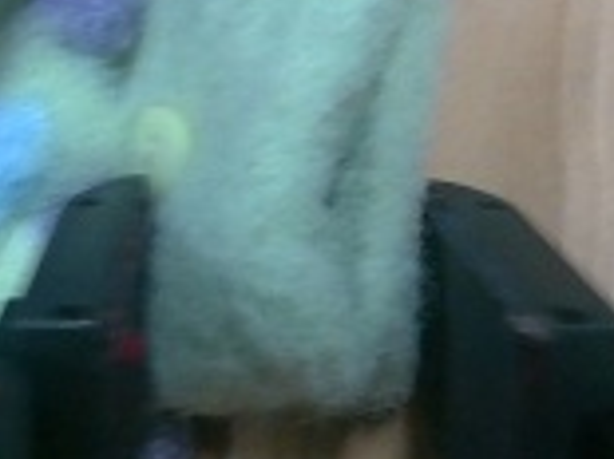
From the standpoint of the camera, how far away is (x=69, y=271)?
7.7 centimetres

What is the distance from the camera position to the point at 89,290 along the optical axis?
74mm

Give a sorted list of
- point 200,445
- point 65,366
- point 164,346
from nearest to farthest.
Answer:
1. point 65,366
2. point 164,346
3. point 200,445

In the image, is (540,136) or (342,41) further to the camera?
(540,136)

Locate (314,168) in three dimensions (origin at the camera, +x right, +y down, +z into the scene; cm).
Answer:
(0.0, -0.6, 8.8)

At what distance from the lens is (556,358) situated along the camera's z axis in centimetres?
7.1

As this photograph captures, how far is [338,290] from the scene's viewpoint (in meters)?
0.087

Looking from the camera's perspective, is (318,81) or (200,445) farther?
(200,445)

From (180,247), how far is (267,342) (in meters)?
0.014

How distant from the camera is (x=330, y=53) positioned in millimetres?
89

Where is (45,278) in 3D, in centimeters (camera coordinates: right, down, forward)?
(-2.4, 0.4, 7.6)

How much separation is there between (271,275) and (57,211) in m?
0.026

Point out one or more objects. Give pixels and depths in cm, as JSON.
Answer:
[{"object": "pale green fuzzy sock", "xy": [295, 144], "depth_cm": 8.7}]

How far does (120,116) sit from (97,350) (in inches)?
1.83

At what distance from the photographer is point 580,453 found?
2.91 inches

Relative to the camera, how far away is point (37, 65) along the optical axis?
3.98 inches

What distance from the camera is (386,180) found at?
0.299ft

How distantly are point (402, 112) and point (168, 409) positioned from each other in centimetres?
4.7
